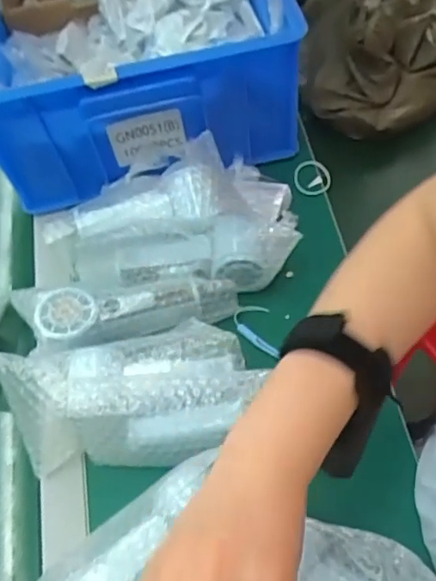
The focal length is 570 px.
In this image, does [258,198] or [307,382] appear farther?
[258,198]

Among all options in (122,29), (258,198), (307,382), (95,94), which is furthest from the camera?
(122,29)

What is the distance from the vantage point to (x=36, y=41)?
29.54 inches

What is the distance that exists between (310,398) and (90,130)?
423mm

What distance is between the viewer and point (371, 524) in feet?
1.477

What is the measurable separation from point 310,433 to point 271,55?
42.4 centimetres

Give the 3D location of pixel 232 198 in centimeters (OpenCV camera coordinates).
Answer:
(1.6, -9.5, 61.4)

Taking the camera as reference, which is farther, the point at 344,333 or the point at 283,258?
the point at 283,258

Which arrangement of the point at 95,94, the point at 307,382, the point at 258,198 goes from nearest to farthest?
the point at 307,382, the point at 95,94, the point at 258,198

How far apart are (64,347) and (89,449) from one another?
9.8 centimetres

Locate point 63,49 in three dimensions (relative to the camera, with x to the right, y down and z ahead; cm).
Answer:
(-18.1, -28.3, 72.9)

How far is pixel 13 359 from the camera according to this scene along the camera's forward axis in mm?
521

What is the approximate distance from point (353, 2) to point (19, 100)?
4.942 feet

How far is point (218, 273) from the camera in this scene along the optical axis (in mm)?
583

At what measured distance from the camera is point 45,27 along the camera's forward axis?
78.3 cm

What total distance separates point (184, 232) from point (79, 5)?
385 mm

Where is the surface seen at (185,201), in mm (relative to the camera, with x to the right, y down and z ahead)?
(-32, -88, 599)

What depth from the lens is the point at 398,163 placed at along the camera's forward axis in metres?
1.793

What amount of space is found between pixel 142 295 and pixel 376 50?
4.418ft

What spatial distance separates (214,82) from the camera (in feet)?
1.965

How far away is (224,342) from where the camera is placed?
1.685 feet

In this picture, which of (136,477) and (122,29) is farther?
(122,29)

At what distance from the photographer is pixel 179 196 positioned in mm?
598
